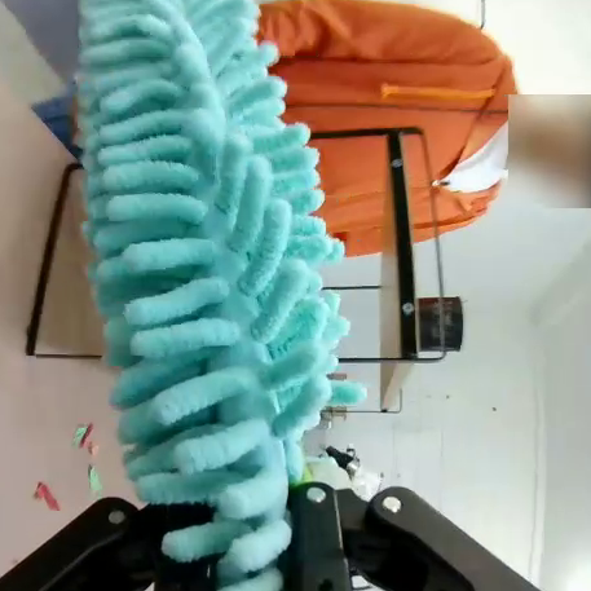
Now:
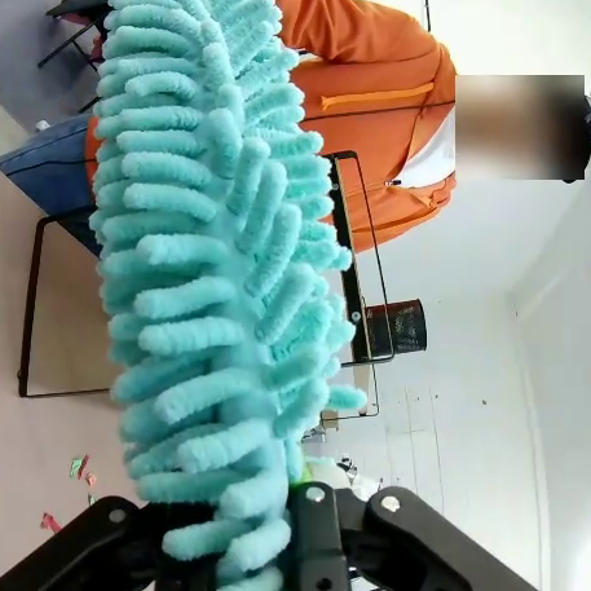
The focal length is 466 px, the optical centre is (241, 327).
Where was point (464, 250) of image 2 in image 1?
[494, 253]
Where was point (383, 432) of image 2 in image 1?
[390, 429]
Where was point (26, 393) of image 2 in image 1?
[34, 352]
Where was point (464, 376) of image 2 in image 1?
[479, 380]
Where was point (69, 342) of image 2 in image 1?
[85, 301]
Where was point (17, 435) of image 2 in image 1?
[19, 396]
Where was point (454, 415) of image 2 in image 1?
[464, 418]
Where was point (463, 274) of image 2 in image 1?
[490, 277]
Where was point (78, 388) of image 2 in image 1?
[90, 351]
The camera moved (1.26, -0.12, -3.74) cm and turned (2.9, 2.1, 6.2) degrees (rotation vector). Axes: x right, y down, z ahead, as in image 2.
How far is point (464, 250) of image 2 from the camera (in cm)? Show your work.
Same point in image 1: (494, 253)
Lens distortion: too large to triangulate
Depth by eye ≈ 328.6 cm
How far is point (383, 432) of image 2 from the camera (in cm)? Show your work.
Same point in image 1: (390, 429)
Lens distortion: too large to triangulate
Depth by eye ≈ 380.6 cm
